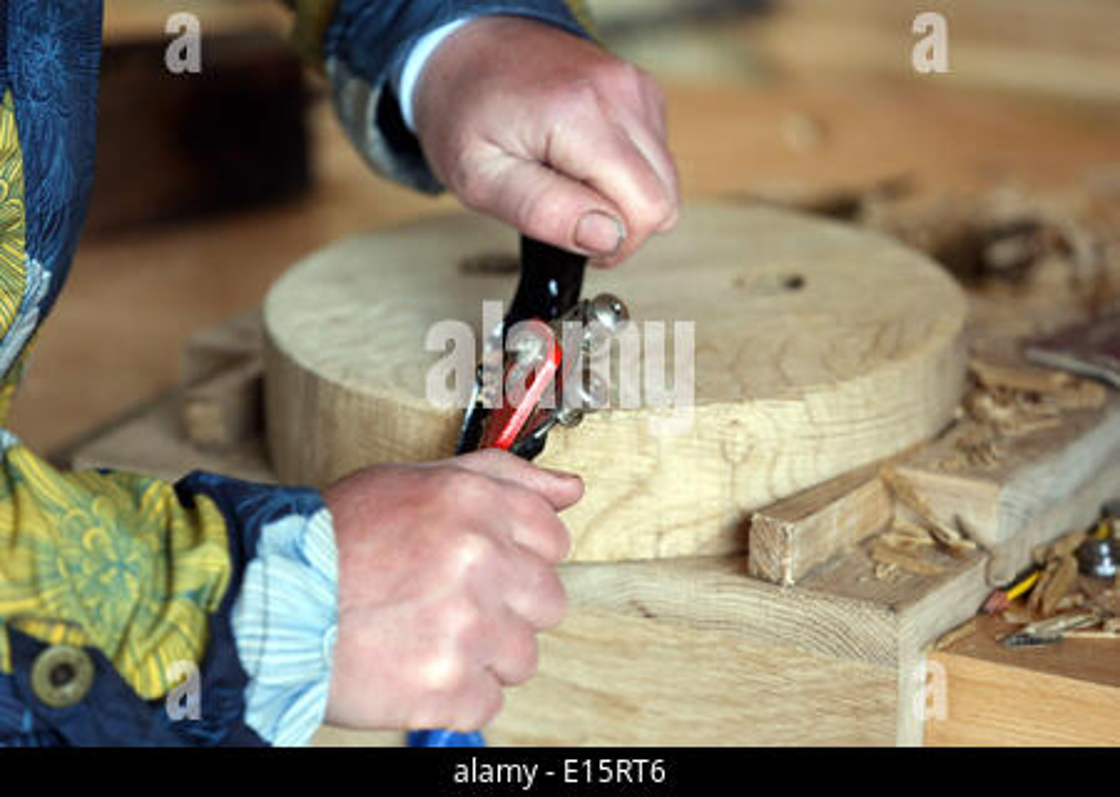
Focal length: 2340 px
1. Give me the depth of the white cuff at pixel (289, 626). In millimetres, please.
890 mm
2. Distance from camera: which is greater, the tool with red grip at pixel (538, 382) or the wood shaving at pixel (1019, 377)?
the wood shaving
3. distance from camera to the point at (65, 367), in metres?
1.520 m
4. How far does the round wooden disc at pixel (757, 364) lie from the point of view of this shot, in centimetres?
111.4 cm
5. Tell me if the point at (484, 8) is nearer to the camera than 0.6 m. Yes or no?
no
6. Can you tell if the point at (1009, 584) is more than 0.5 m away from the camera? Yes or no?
yes
